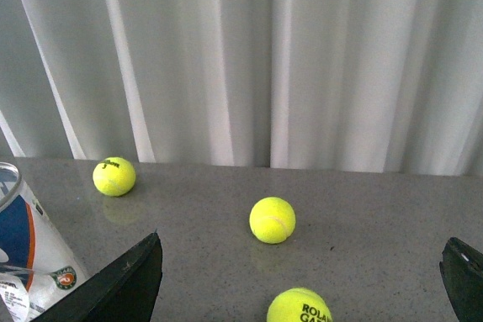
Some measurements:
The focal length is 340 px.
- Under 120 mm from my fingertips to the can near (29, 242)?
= no
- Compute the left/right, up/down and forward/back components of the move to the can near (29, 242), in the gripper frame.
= left 186 mm, down 100 mm, forward 109 mm
